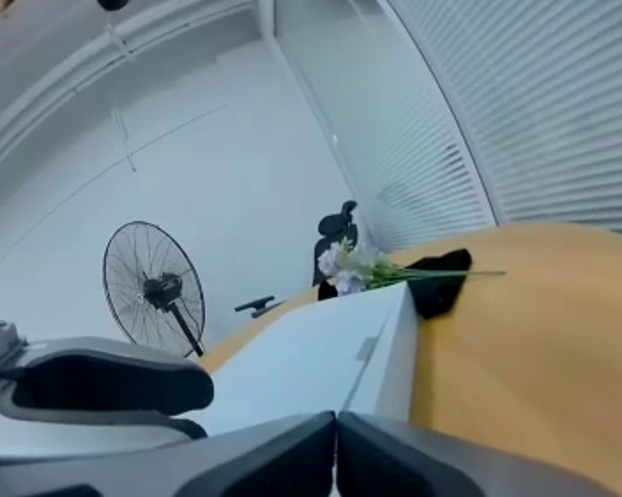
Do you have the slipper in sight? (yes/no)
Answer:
no
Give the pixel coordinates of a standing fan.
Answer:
(154,285)
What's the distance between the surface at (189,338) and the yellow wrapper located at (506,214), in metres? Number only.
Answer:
not in frame
